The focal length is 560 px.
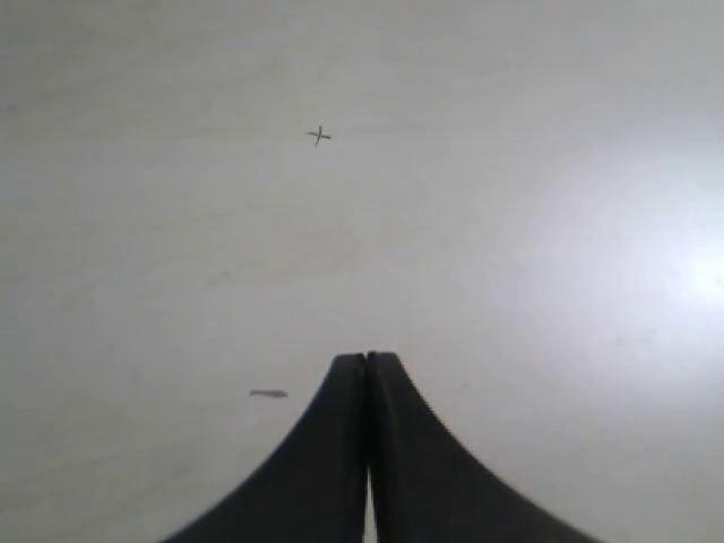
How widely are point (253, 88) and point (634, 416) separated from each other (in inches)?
9.04

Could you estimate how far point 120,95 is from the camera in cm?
19.7

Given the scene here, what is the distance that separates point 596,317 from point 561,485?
8.0 centimetres

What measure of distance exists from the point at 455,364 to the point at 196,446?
0.349 feet

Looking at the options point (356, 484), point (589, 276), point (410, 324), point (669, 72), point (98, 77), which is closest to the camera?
point (356, 484)

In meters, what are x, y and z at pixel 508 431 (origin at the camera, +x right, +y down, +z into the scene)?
(0.063, 0.078, 0.237)

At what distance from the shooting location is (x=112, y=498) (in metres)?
0.171

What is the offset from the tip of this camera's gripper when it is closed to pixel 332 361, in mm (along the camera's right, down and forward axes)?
(-12, 11, 89)

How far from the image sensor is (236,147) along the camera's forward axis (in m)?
0.211

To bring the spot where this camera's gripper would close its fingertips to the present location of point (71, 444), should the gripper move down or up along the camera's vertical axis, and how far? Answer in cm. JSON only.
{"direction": "down", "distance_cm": 2.8}

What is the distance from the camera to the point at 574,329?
0.865 ft

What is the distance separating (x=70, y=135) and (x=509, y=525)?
0.597 ft

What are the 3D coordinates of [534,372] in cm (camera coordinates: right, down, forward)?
(7.8, 5.6, 24.9)

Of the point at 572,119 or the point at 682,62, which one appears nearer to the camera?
the point at 572,119

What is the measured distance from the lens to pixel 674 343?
0.953 feet

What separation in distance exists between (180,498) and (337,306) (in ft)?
0.273

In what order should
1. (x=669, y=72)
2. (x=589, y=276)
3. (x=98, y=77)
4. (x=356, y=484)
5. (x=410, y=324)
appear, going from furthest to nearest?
(x=669, y=72) → (x=589, y=276) → (x=410, y=324) → (x=98, y=77) → (x=356, y=484)

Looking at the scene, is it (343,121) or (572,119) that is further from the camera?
(572,119)

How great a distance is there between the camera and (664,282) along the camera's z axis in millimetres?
297

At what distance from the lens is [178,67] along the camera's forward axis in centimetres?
20.7

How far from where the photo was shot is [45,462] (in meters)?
0.166

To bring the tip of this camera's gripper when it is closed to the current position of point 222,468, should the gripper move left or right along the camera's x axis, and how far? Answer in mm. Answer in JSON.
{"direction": "left", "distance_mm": 47}

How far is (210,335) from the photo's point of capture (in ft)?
0.633

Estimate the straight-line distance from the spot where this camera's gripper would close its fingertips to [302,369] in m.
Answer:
0.089

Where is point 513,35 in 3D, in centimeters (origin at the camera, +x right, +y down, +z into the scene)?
(7.8, -10.8, 28.6)

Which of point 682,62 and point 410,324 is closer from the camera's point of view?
point 410,324

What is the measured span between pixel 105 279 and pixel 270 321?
57mm
